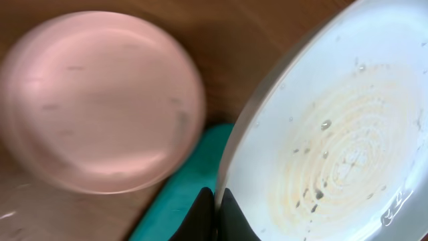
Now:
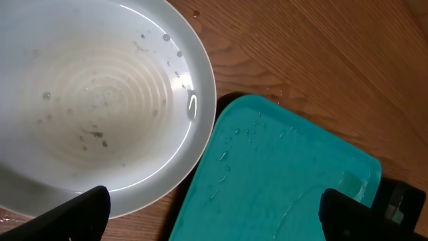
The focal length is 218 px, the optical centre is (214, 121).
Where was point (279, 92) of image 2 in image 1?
hidden
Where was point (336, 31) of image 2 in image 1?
hidden
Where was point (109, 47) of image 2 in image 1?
[144, 65]
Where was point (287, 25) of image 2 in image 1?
hidden
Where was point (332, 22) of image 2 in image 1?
hidden
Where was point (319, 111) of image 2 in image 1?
hidden
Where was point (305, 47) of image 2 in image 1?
hidden
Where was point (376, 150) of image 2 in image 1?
hidden
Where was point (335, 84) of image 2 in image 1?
hidden
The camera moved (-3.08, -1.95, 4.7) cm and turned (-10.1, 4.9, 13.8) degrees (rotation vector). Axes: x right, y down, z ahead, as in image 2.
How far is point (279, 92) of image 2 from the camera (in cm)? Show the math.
In image 1: hidden, so can't triangulate
Depth by eye ≈ 28.6 cm
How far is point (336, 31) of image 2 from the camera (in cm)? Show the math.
In image 1: hidden, so can't triangulate
Depth by eye ≈ 32.0 cm
